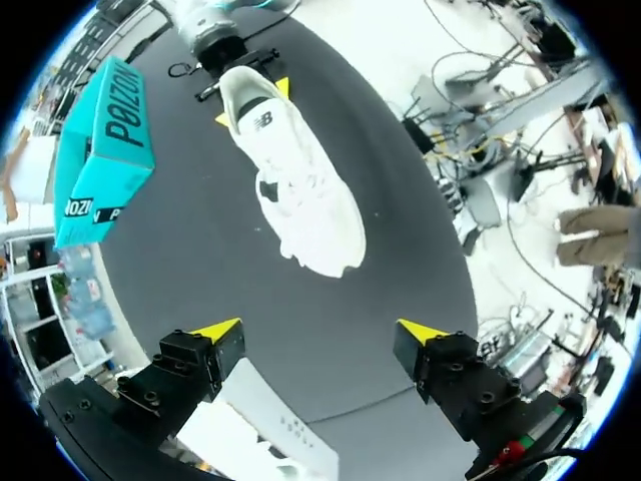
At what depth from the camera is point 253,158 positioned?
19.4 cm

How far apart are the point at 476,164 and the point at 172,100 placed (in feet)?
3.88

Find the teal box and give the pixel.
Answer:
(104, 130)

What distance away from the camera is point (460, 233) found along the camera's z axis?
91.1 cm

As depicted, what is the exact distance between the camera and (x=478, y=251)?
1008 millimetres

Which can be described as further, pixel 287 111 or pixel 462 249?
pixel 462 249

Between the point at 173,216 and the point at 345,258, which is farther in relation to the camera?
the point at 173,216

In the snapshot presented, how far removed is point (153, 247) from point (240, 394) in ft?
0.99

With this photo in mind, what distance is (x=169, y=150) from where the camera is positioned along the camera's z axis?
291mm

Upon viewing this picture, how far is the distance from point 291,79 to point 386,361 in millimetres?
496

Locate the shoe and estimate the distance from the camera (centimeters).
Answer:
(300, 191), 20.5 centimeters

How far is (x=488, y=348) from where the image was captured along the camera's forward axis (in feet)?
3.41

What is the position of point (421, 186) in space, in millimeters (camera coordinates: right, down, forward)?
(148, -87, 279)

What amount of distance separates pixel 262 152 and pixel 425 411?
54.3 centimetres

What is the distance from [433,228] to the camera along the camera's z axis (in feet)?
0.93

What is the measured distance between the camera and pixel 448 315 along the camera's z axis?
0.959 feet

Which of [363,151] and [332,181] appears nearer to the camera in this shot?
[332,181]

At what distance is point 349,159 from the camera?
280 millimetres

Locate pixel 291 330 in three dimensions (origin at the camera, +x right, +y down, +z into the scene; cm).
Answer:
(-4.4, 12.9, 30.4)
